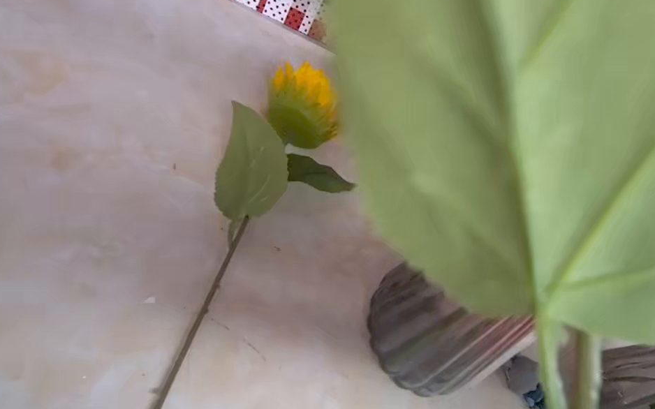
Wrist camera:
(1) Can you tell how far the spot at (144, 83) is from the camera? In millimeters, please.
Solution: 410 mm.
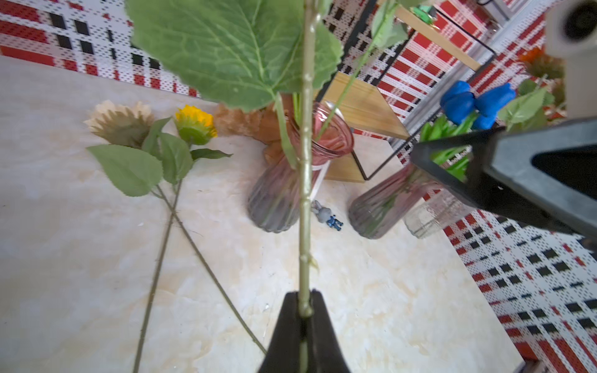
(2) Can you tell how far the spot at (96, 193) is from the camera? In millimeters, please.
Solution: 308 mm.
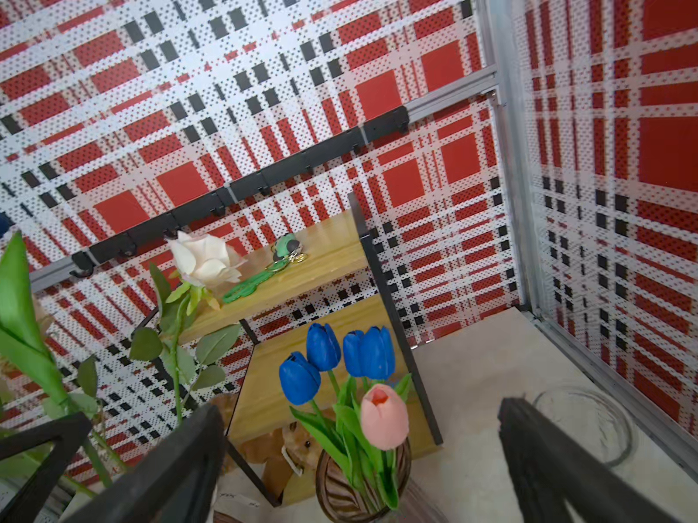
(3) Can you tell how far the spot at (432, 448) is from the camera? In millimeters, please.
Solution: 473 mm.
